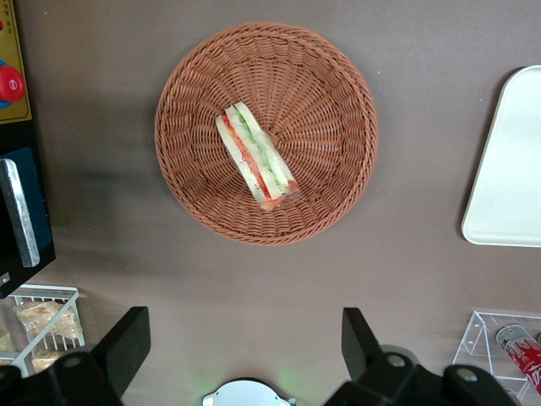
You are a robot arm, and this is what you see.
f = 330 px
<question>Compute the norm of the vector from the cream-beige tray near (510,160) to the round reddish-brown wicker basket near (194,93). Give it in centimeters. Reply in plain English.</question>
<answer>Measured in 3D, the distance from the cream-beige tray near (510,160) to the round reddish-brown wicker basket near (194,93) is 46.6 centimeters.</answer>
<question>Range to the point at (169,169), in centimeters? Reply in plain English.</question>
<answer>The distance from the camera to the point at (169,169) is 45.4 centimeters.</answer>
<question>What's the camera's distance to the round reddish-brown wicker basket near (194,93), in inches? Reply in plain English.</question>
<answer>The camera is separated from the round reddish-brown wicker basket near (194,93) by 17.4 inches.</answer>
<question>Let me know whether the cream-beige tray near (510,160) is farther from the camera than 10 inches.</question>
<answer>Yes.</answer>
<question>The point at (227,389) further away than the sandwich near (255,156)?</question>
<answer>Yes.</answer>
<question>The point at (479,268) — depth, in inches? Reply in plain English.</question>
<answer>Seen from the camera, the point at (479,268) lies at a depth of 22.0 inches.</answer>
